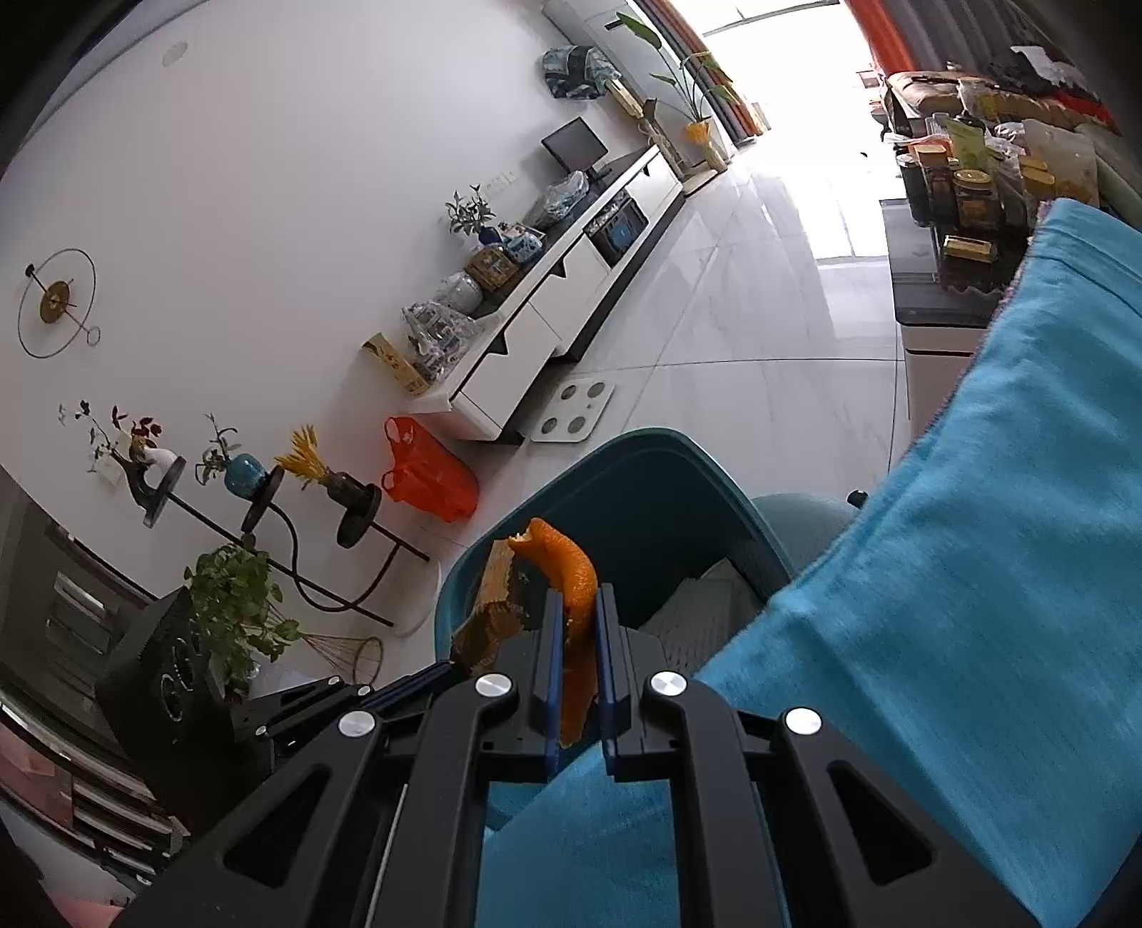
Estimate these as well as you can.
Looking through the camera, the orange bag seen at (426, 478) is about 1.465 metres away.
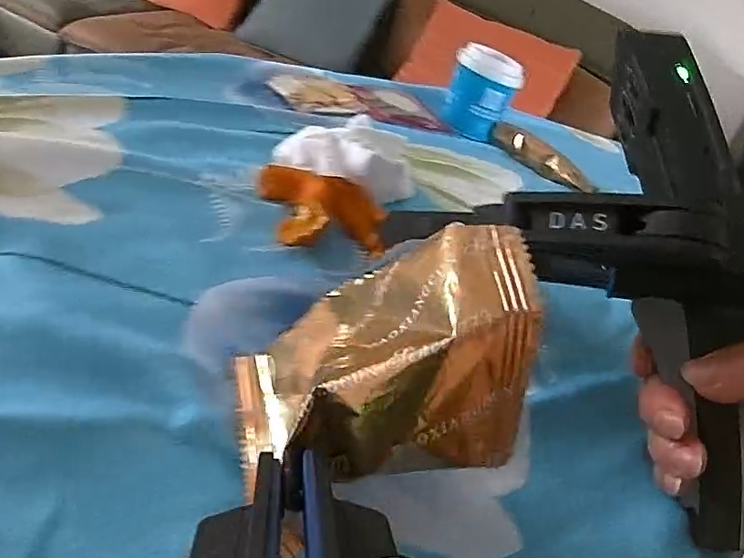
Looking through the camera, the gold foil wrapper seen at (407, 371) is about 0.126 metres away.
